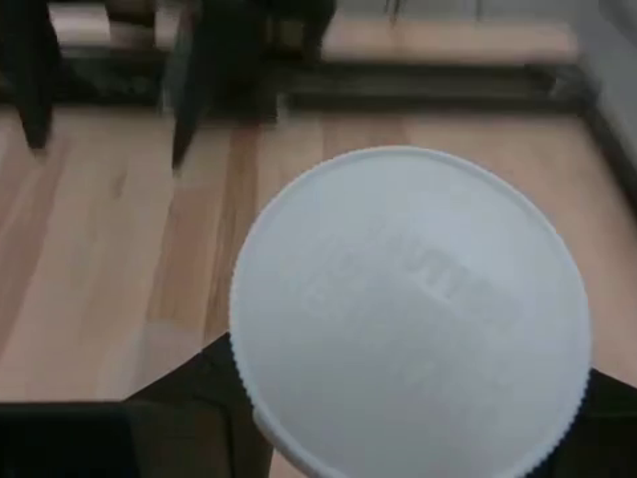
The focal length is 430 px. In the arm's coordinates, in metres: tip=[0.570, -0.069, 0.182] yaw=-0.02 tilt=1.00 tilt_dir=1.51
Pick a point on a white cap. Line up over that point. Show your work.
White cap: pixel (409, 312)
Going straight down, the gripper lands at: (364, 314)
Error right in the picture ≈ -0.002 m
Error up in the picture ≈ -0.022 m
Picture right, in the arm's axes = (cos(yaw), sin(yaw)) = (cos(-0.02), sin(-0.02)) = (1.000, -0.020)
Picture up, in the arm's axes = (-sin(yaw), cos(yaw)) = (0.020, 1.000)
Move = error right × picture right + error up × picture up = -0.002 × (1.000, -0.020) + (-0.022) × (0.020, 1.000) = (-0.002, -0.022) m
Target = tip + move = (0.570, -0.069) + (-0.002, -0.022) = (0.568, -0.091) m
Length of the move = √((-0.002)² + (-0.022)²) = 0.022 m
Already lined up (within 0.02 m)? 0.022 ≥ 0.02, so no
